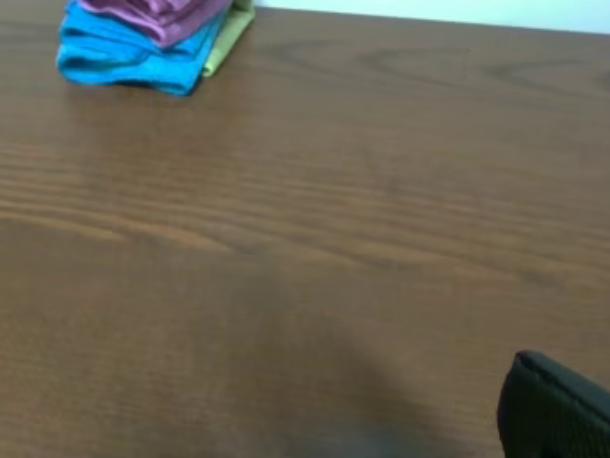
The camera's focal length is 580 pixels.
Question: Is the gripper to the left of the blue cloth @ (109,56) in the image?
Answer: No

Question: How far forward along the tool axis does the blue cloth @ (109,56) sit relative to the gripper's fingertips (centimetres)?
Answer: Roughly 37.6 cm

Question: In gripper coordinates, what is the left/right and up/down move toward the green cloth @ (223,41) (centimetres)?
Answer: Left 0.7 cm / down 4.7 cm

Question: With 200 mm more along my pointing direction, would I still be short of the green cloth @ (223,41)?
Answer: Yes

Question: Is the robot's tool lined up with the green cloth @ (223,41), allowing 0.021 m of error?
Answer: No

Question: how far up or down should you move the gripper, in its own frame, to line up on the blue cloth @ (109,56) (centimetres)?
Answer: Down 4.3 cm

